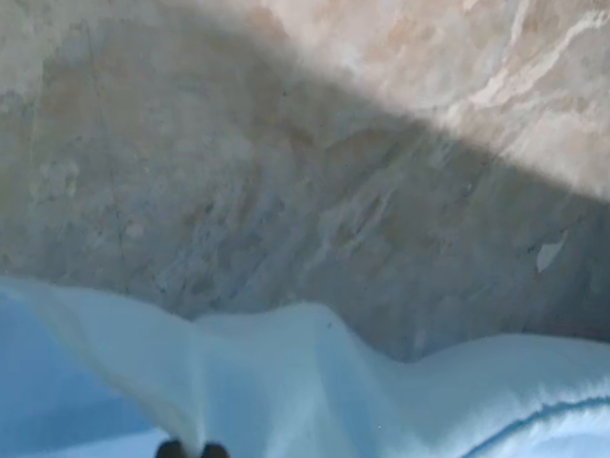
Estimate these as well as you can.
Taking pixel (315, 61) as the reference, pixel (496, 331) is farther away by thirteen centimetres.
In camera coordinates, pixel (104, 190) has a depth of eighteen centimetres.
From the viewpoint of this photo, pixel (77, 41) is fifteen centimetres away.
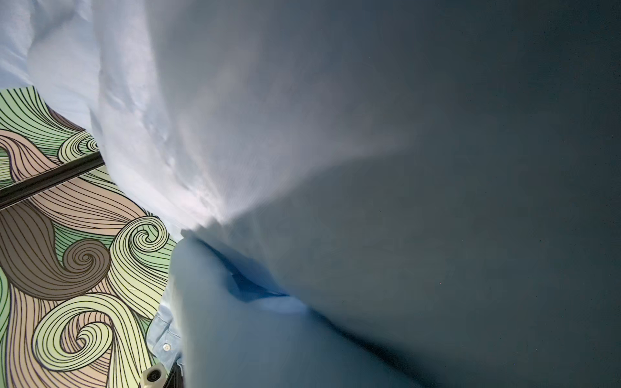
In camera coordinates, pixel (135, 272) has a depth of sixty-eight centimetres.
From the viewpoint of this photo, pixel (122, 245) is sixty-eight centimetres away.
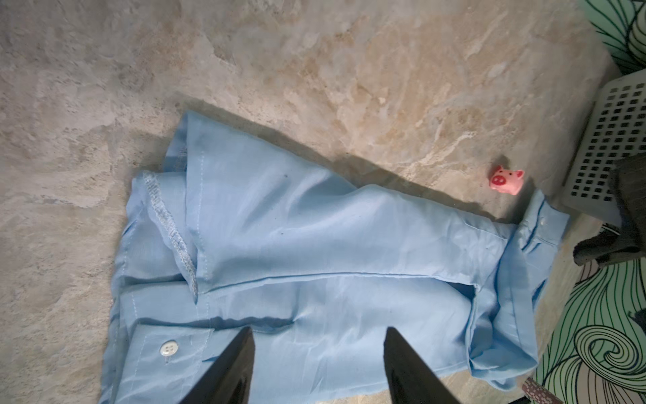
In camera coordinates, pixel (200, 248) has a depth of seventeen centimetres.
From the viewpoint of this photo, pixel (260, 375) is twenty-two centimetres away.
